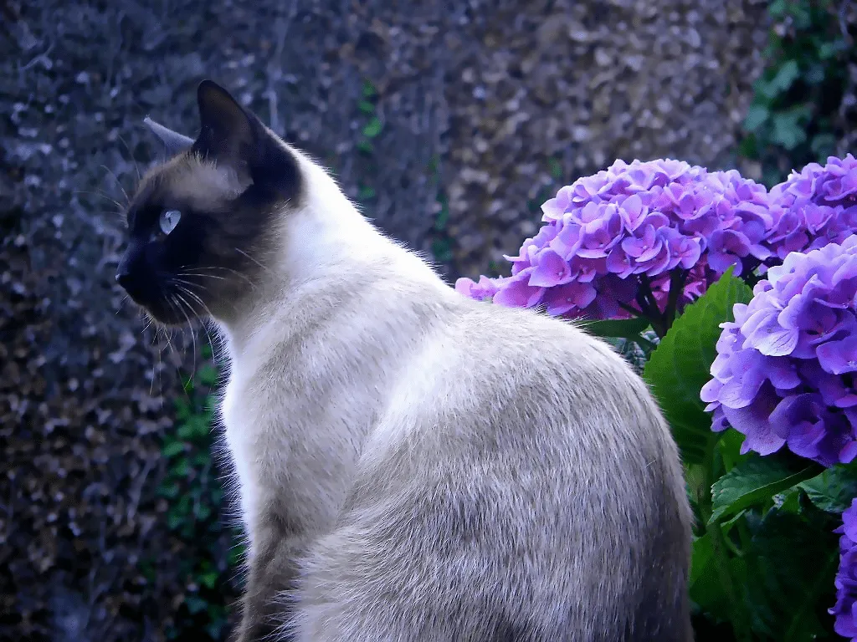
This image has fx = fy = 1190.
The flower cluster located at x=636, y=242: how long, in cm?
17.4 cm

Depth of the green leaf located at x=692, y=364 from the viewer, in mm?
601 mm

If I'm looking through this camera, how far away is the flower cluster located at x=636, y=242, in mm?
627 mm

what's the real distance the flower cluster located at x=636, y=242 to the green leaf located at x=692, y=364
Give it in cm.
7.3 cm

